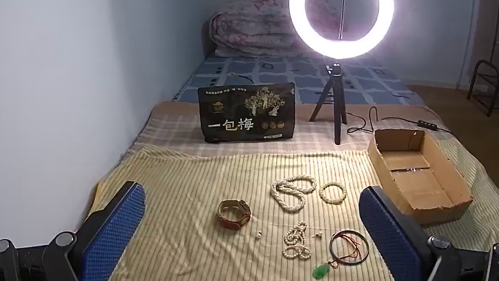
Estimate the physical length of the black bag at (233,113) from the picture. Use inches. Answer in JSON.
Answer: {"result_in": 9.3}
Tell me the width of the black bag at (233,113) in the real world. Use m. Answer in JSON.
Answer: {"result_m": 0.142}
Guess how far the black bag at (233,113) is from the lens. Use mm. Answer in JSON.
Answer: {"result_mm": 635}
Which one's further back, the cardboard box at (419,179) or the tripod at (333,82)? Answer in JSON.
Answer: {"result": "tripod"}
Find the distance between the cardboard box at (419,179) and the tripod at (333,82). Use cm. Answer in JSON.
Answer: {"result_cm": 32.7}
